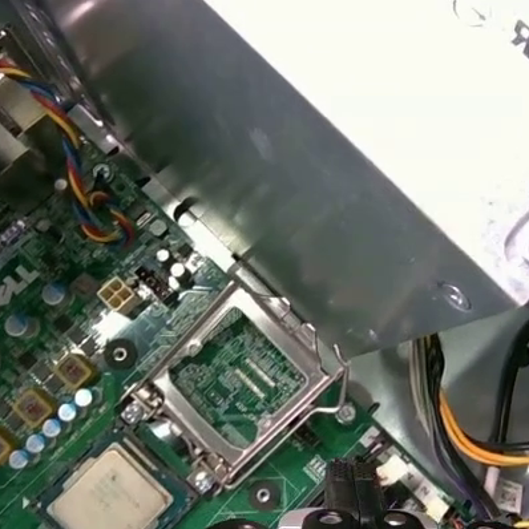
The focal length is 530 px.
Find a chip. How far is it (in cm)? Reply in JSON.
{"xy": [33, 407], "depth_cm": 18.6}
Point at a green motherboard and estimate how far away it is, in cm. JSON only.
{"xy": [28, 461], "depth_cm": 18.6}
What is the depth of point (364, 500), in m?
0.134
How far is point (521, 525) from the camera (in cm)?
18.1
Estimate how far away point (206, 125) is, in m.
0.112
